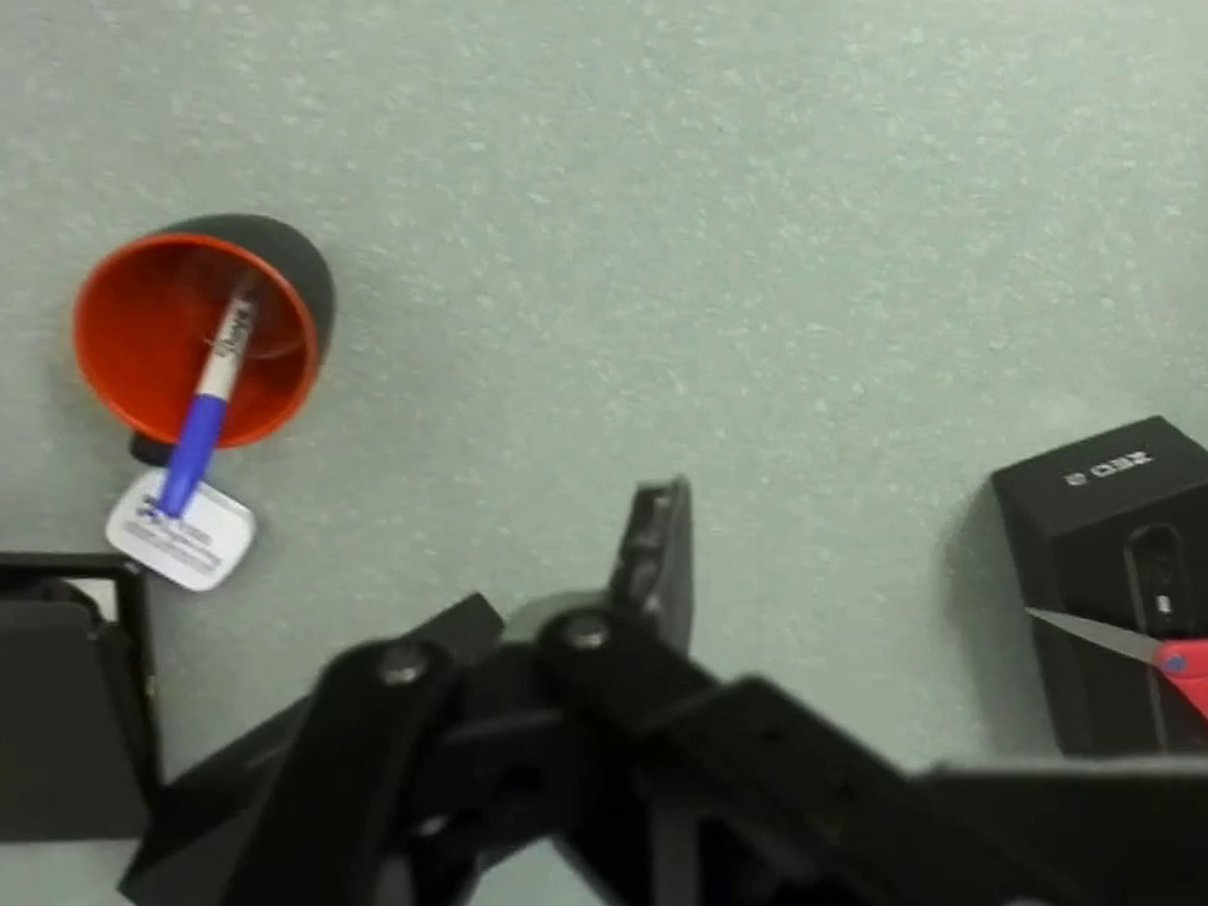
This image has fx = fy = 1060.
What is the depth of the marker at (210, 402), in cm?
44.9
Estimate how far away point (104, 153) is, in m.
0.467
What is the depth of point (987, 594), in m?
0.611
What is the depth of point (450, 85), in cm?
47.8
